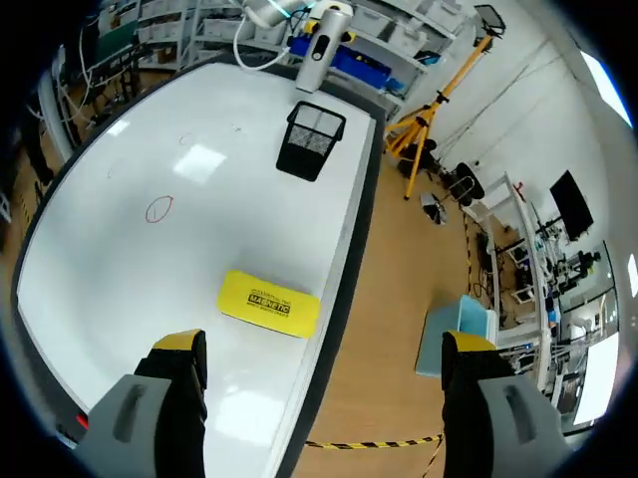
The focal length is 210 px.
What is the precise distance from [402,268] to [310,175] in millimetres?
1208

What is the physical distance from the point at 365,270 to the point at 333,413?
0.861m

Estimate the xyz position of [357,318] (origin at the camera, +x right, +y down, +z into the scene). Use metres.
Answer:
(0.183, 0.412, 1.105)

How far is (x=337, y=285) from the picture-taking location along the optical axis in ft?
0.910

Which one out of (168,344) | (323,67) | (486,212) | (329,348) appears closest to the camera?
(168,344)

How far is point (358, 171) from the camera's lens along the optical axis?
15.35 inches

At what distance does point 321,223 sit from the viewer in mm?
308

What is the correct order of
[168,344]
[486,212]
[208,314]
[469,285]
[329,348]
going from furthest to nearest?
[486,212] → [469,285] → [329,348] → [208,314] → [168,344]

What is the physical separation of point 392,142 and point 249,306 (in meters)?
2.060

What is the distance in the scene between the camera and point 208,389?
16.6 cm

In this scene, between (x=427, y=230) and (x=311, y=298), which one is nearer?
(x=311, y=298)

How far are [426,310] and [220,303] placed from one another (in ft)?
4.697

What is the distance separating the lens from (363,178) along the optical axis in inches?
15.21

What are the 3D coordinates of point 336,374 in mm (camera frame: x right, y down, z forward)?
(63, 677, 933)

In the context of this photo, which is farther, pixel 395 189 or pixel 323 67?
pixel 395 189

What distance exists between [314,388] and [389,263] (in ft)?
3.961

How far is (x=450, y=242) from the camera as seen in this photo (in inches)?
67.37

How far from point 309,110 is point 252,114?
0.136 metres

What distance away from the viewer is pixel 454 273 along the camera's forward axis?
5.140ft

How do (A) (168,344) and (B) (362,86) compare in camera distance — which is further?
(B) (362,86)

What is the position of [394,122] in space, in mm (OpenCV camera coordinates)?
(714, -1235, 1804)

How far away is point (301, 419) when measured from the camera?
18.9 centimetres

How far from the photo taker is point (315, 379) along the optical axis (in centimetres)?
21.9
